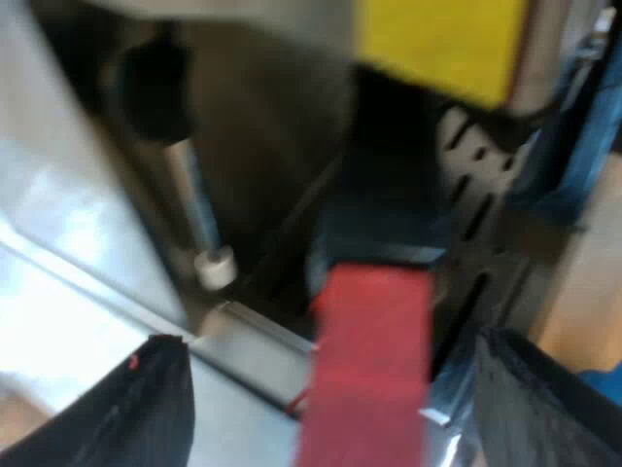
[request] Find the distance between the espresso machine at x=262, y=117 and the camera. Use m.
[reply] 0.240 m.
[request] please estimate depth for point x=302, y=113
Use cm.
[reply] 27.0 cm.
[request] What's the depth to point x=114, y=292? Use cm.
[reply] 28.0 cm.
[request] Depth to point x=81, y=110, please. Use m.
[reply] 0.171 m.
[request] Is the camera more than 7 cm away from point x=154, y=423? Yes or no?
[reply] Yes.
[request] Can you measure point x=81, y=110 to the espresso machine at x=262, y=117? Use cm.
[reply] 8.3 cm.
